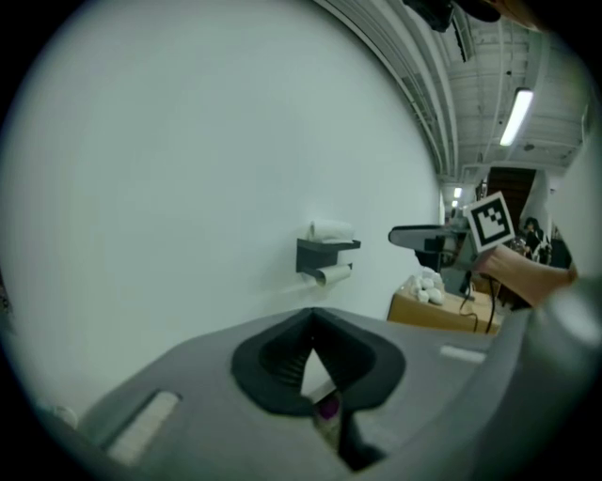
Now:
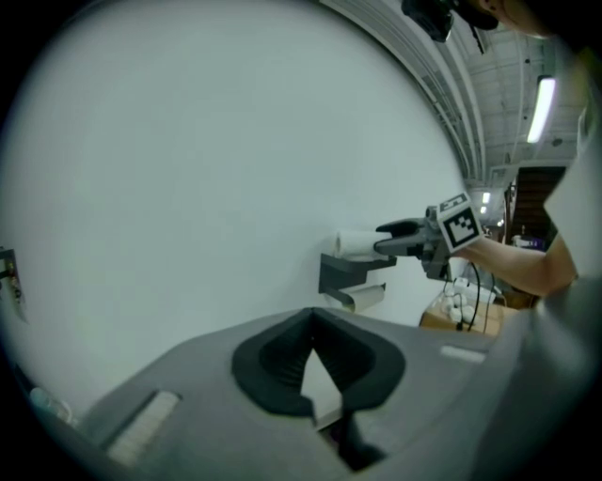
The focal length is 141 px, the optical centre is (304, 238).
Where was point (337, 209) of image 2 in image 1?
[310, 201]
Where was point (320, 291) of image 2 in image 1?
[297, 271]
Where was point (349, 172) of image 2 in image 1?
[321, 169]
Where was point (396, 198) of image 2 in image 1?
[364, 192]
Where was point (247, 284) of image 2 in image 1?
[237, 265]
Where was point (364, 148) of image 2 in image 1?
[336, 148]
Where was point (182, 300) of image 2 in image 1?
[180, 282]
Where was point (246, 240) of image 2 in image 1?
[235, 228]
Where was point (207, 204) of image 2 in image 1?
[201, 198]
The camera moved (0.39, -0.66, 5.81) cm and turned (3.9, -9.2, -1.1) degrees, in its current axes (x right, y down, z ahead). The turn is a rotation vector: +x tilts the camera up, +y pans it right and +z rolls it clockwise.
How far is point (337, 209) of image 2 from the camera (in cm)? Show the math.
Same point in image 1: (310, 201)
Lens distortion: small
Corrected for the turn = (310, 201) rotated by (-3.9, 9.2, 1.1) degrees = (333, 211)
Shift in x = 333 − 337 = -4 px, too small to triangulate
Depth ≈ 30.5 cm
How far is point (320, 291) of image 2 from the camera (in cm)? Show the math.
Same point in image 1: (297, 271)
Lens distortion: small
Corrected for the turn = (297, 271) rotated by (-3.9, 9.2, 1.1) degrees = (319, 282)
Shift in y = 282 − 291 = -9 px, too small to triangulate
Depth ≈ 29.7 cm
